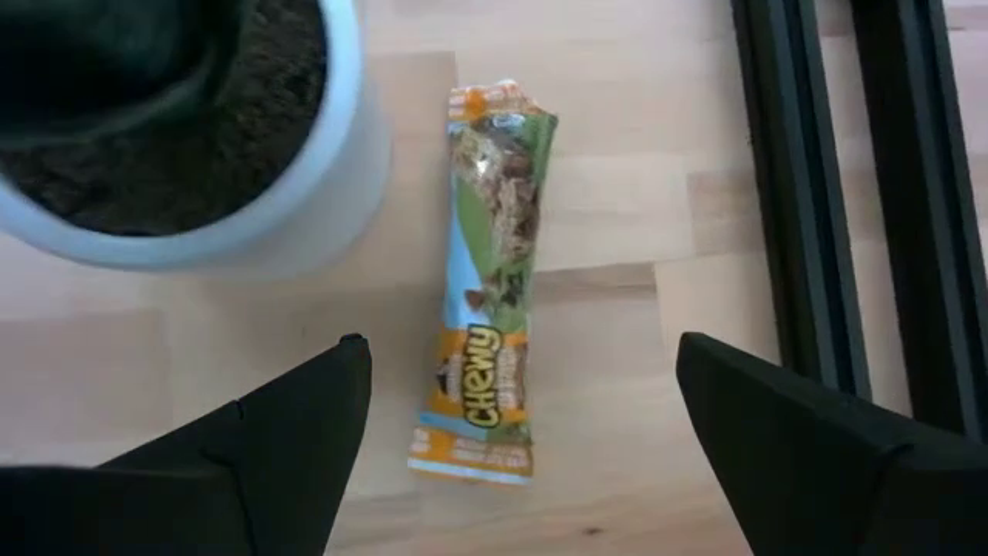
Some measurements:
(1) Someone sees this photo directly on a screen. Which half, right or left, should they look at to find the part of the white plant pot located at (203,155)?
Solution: Left.
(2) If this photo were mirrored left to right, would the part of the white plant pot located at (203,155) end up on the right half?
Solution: Yes.
